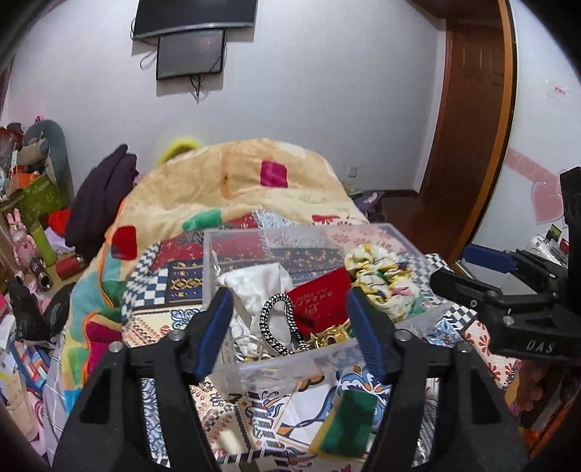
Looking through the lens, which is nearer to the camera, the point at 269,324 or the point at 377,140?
the point at 269,324

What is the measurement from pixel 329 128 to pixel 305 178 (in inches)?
39.81

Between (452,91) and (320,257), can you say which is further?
(452,91)

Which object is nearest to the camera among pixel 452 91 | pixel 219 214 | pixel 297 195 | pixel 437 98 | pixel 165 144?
pixel 219 214

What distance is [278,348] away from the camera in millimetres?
159

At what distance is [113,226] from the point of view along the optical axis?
1.514 ft

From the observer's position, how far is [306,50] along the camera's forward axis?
3.561 feet

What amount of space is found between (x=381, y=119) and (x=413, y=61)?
2.333 feet

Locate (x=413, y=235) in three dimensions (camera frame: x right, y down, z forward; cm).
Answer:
(93.7, 1.0, 153.0)

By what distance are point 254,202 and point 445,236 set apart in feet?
5.746

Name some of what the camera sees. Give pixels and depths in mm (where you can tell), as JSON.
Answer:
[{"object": "black-and-white hair tie", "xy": [276, 323]}, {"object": "bed", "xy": [254, 174], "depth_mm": 628}, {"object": "clear bin", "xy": [291, 363]}, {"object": "white cloth", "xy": [254, 287], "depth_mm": 197}]

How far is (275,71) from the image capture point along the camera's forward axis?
1.133 m

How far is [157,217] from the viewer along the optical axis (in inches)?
19.59

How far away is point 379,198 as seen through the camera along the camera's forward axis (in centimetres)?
141.8

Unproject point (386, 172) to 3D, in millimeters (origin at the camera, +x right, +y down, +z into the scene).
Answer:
(890, -579, 1885)

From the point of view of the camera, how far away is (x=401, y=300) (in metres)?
0.177

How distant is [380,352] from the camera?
0.215 feet

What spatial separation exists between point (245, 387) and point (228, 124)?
4.666 feet
